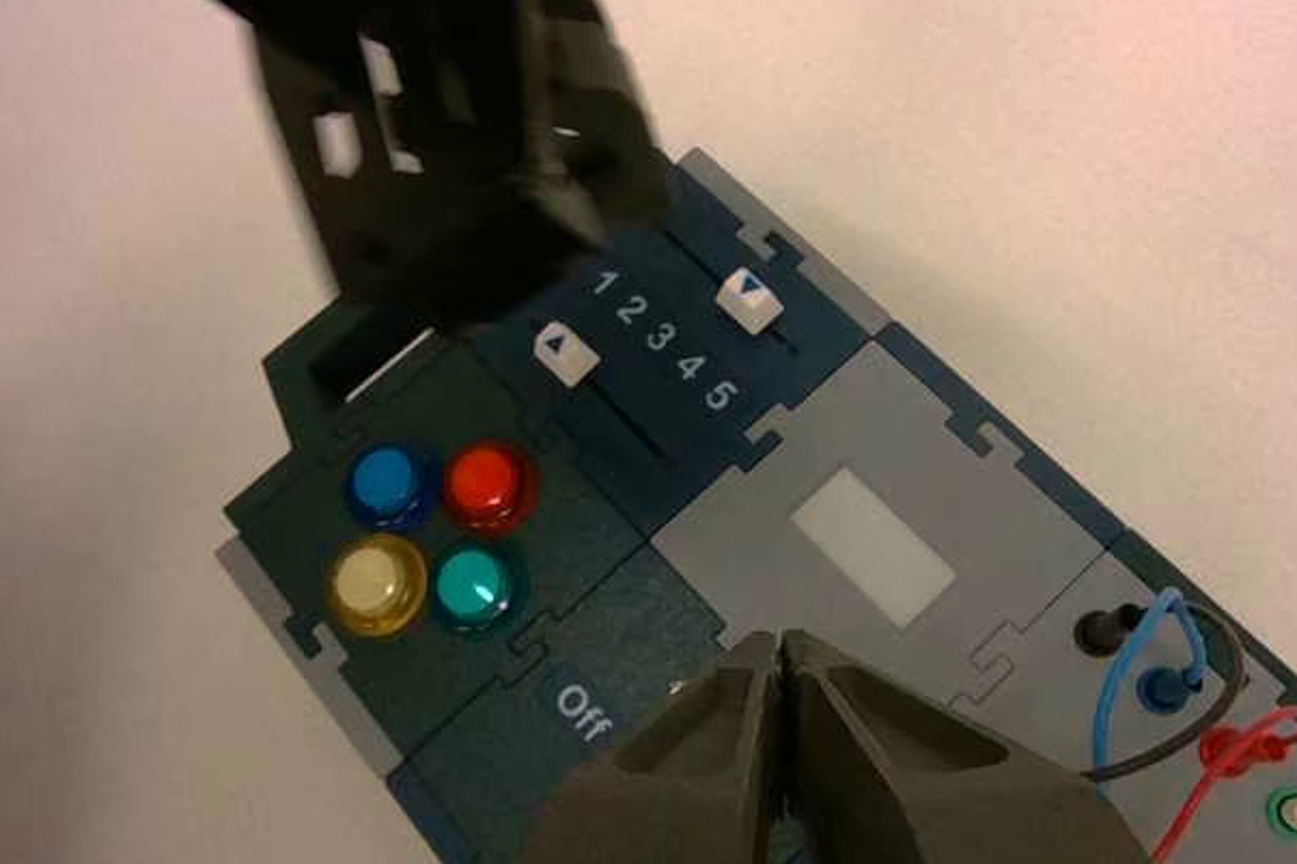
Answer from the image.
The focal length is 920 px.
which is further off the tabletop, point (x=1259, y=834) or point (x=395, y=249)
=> point (x=395, y=249)
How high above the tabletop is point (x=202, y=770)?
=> 0.0 centimeters
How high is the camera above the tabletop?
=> 36.5 centimeters
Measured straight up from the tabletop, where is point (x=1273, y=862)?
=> 8.8 centimeters
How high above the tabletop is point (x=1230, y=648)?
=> 8.9 centimeters
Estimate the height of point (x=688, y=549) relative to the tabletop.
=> 8.7 centimeters
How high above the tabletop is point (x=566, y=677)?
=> 8.7 centimeters
